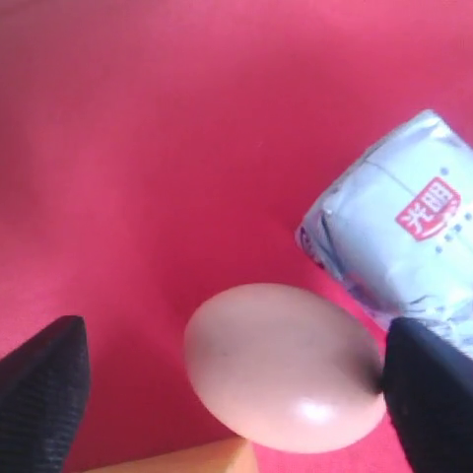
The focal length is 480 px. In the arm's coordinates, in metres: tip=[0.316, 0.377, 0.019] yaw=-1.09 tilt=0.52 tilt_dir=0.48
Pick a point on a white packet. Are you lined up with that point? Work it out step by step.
White packet: at (434, 256)
Going straight down, the gripper lands at: (239, 350)
Error right in the picture ≈ 0.048 m
Error up in the picture ≈ 0.025 m
Picture right, in the arm's axes = (cos(yaw), sin(yaw)) = (cos(-1.09), sin(-1.09)) = (0.462, -0.887)
Picture up, in the arm's axes = (-sin(yaw), cos(yaw)) = (0.887, 0.462)
Move = error right · picture right + error up · picture up = 0.048 · (0.462, -0.887) + 0.025 · (0.887, 0.462) = (0.044, -0.031) m
Goal = tip + move = (0.316, 0.377) + (0.044, -0.031) = (0.360, 0.346) m
Distance to move = √(0.044² + (-0.031)²) = 0.054 m
Lined up (within 0.02 m)? 0.054 ≥ 0.02, so no
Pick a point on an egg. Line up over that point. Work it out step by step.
Egg: at (281, 378)
Going straight down, the gripper lands at: (239, 350)
Error right in the picture ≈ 0.010 m
Error up in the picture ≈ -0.006 m
Picture right, in the arm's axes = (cos(yaw), sin(yaw)) = (cos(-1.09), sin(-1.09)) = (0.462, -0.887)
Picture up, in the arm's axes = (-sin(yaw), cos(yaw)) = (0.887, 0.462)
Move = error right · picture right + error up · picture up = 0.010 · (0.462, -0.887) + (-0.006) · (0.887, 0.462) = (-0.001, -0.012) m
Goal = tip + move = (0.316, 0.377) + (-0.001, -0.012) = (0.315, 0.365) m
Distance to move = √((-0.001)² + (-0.012)²) = 0.012 m
Lined up to begin with (within 0.02 m)? 0.012 < 0.02, so yes
